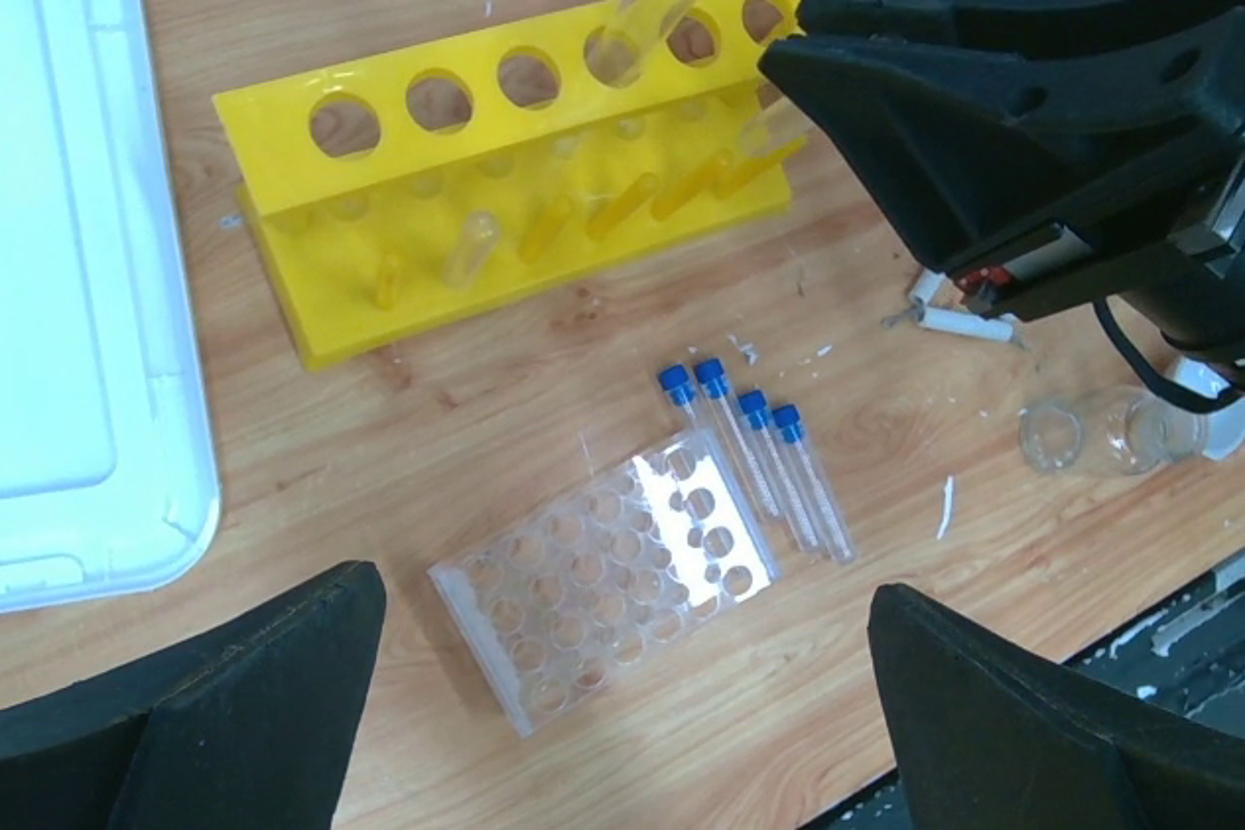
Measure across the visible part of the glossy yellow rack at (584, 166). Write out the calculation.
Actual size ≈ 20.2 cm
Edge pixels: (254, 234), (757, 108)
Apparent size = √((757 − 254)² + (234 − 108)²) = 519 px
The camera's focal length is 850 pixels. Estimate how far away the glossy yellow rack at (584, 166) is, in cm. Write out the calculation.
Distance from the camera = focal length × actual size / apparent size = 850 × 20.2 / 519 = 33.1 cm
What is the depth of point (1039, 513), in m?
0.462
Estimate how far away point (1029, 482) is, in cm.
46.0
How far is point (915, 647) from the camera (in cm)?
12.5
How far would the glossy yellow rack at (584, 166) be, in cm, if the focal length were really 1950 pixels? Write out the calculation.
Distance from the camera = focal length × actual size / apparent size = 1950 × 20.2 / 519 = 75.9 cm
